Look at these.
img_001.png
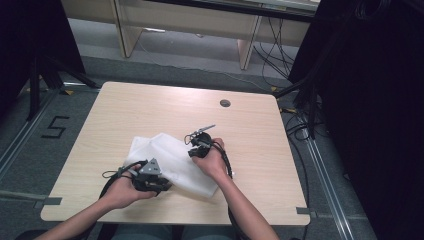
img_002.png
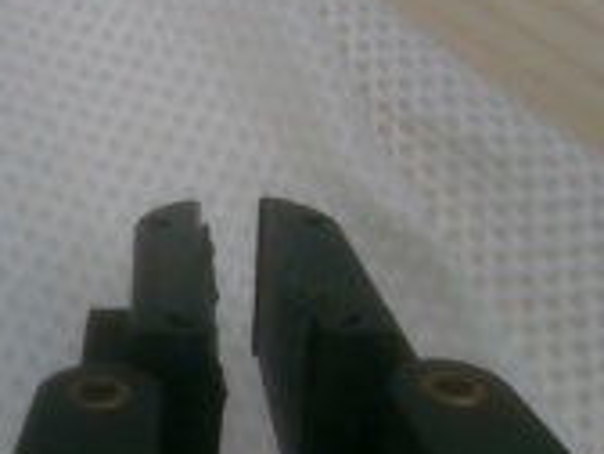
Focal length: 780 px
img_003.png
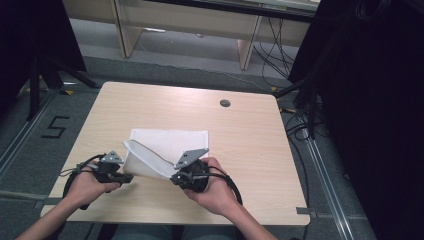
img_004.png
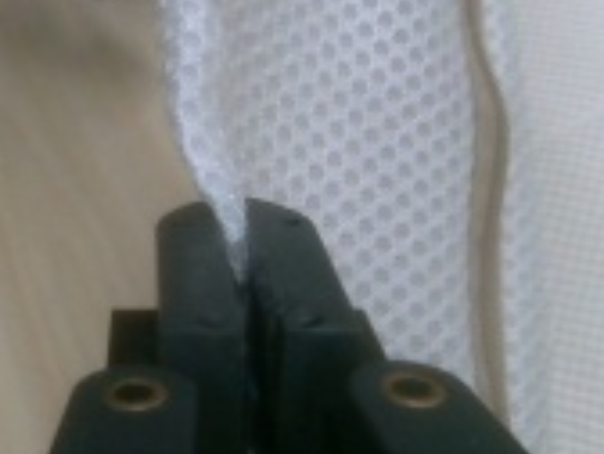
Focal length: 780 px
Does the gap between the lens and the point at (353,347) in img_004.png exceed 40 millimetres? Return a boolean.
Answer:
True
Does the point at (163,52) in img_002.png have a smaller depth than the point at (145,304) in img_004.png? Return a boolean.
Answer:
True
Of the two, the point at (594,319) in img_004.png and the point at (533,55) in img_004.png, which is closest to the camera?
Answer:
point at (594,319) in img_004.png
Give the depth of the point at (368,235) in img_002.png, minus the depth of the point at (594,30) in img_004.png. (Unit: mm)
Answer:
-162
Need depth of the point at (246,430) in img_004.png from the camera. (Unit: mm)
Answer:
84
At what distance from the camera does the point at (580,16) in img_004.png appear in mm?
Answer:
286
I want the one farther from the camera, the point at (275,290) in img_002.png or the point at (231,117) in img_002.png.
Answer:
point at (231,117) in img_002.png
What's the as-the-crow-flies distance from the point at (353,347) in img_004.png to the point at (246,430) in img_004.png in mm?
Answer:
15
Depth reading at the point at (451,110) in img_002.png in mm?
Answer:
144
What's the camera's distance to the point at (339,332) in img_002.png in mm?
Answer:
75
